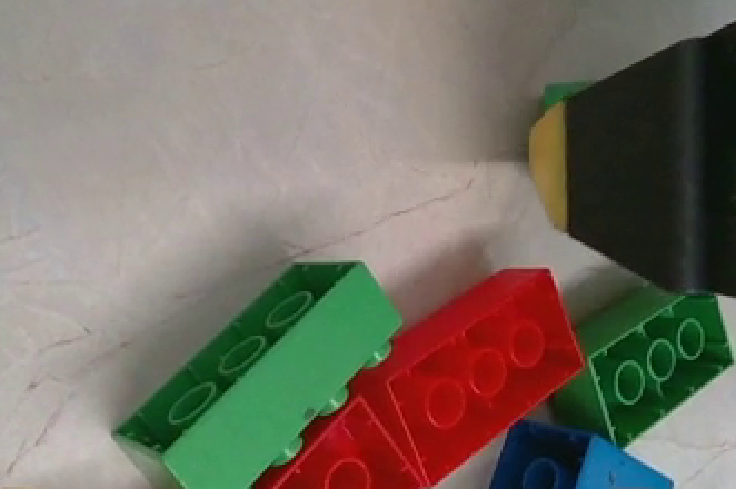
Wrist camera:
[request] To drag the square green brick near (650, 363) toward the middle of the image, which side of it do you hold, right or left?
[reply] left
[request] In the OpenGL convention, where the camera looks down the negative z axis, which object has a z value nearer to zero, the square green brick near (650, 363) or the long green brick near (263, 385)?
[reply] the long green brick
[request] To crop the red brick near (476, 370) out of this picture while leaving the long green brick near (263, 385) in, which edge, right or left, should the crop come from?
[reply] right
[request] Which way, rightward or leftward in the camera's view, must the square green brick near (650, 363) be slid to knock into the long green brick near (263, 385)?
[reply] leftward
